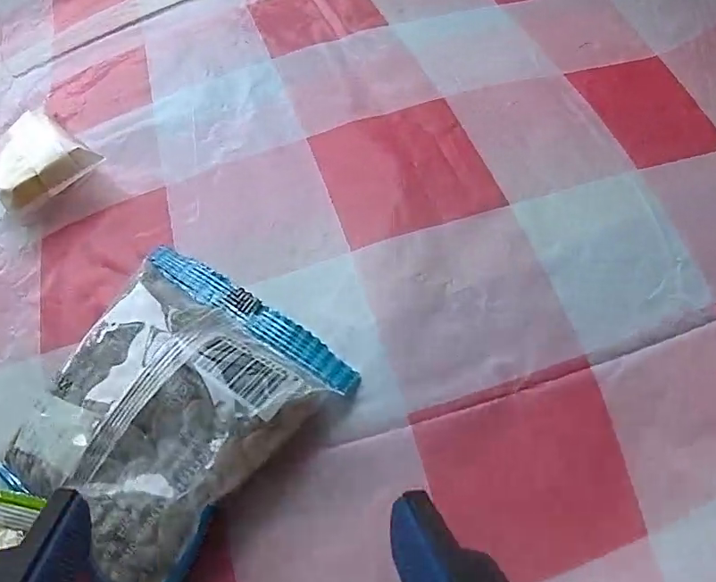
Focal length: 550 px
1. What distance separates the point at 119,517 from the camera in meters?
0.122
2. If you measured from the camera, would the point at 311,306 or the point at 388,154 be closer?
point at 311,306
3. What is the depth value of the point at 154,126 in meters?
0.215
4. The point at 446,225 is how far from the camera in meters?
0.176
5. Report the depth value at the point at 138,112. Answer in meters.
0.221
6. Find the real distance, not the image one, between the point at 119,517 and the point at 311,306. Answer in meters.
0.083
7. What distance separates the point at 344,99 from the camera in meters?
0.209
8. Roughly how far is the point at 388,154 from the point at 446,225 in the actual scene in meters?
0.036
